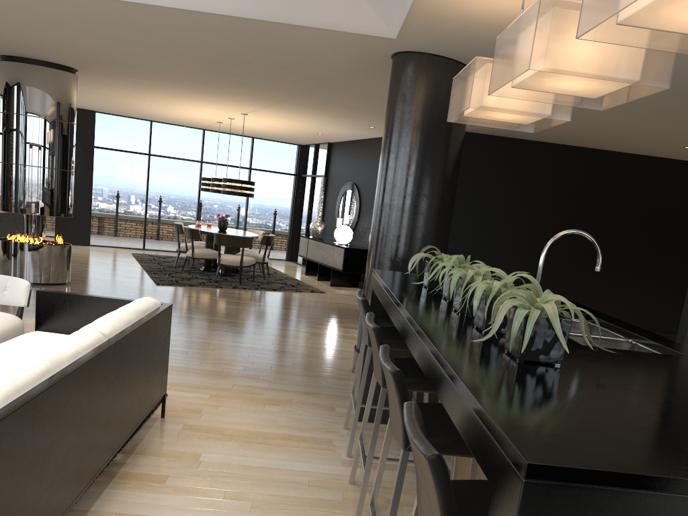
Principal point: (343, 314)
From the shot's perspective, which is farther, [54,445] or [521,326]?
[54,445]

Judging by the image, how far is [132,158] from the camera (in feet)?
41.0

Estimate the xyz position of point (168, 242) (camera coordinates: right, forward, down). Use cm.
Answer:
(-389, 1317, -160)

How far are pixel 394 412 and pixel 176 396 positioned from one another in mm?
2540

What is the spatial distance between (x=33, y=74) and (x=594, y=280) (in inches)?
321

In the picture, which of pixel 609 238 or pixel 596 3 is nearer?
pixel 596 3

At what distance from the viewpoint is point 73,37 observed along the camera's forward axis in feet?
18.7

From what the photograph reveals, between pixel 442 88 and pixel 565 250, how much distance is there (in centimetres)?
496

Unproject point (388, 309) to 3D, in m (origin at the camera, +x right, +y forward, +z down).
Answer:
(0.23, 3.05, -0.03)

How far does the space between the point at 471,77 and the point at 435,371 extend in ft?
6.30

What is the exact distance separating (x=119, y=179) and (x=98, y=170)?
0.44 meters

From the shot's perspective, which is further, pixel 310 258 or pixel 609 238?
pixel 310 258

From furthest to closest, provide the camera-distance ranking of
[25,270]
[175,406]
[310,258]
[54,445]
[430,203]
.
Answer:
[310,258] > [25,270] > [430,203] > [175,406] > [54,445]

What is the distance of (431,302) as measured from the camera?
282cm

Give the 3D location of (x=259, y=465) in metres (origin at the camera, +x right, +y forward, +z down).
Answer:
(-0.47, 3.30, 0.84)

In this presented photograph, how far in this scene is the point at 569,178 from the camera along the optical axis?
28.8ft

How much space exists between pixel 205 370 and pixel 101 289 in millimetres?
3717

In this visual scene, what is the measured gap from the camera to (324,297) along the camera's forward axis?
9499 mm

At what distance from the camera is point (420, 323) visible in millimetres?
2243

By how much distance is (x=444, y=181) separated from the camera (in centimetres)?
507

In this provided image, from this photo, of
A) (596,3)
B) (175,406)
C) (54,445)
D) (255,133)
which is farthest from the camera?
(255,133)

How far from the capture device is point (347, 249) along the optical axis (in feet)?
33.8

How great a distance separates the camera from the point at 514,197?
881 centimetres
